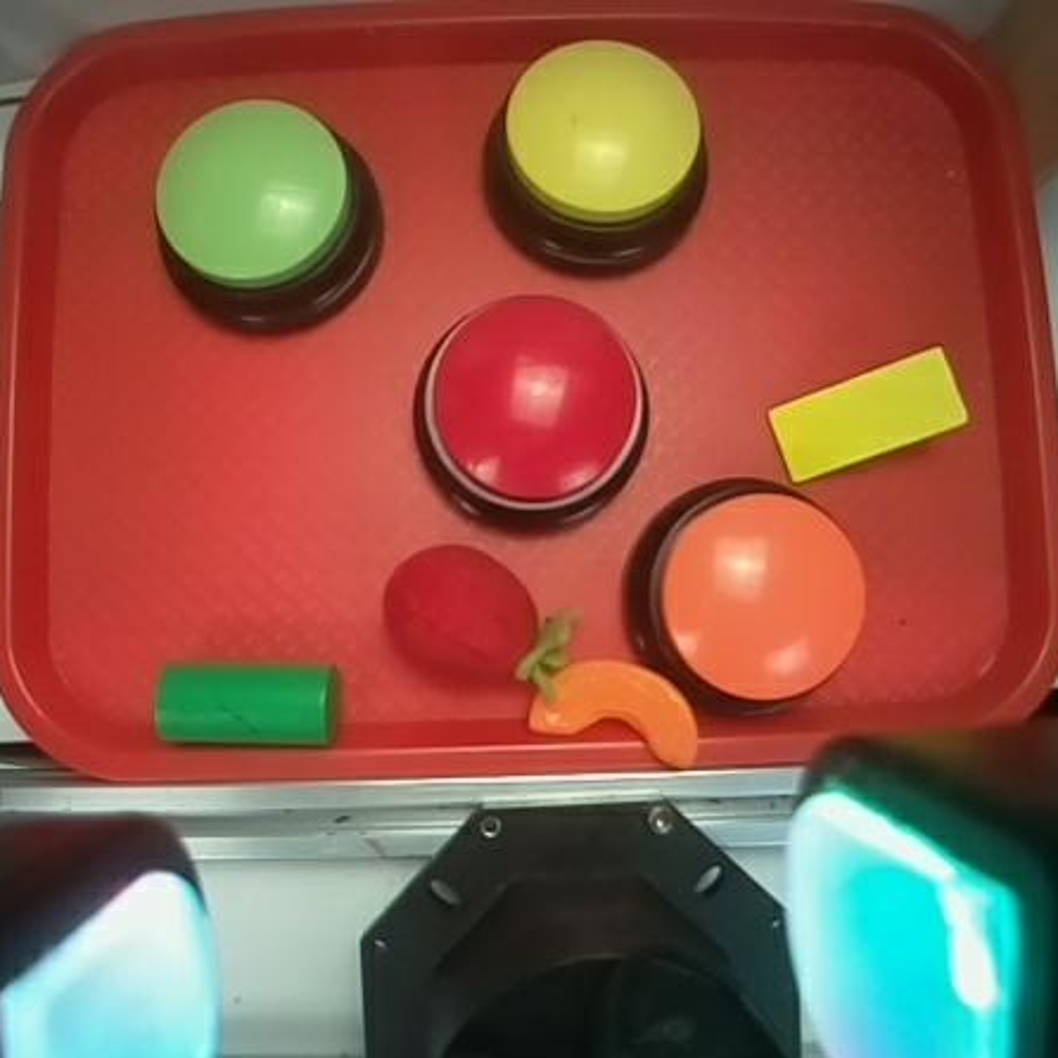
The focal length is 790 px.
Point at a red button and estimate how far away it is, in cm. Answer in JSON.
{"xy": [532, 404], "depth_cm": 26.2}
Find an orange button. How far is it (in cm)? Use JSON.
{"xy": [760, 594], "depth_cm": 26.4}
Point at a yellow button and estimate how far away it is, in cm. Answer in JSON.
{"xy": [603, 131], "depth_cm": 26.8}
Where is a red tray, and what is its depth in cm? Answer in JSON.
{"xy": [262, 594], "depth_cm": 29.1}
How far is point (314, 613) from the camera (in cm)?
29.0
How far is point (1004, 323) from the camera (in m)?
0.298
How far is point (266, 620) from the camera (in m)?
0.290
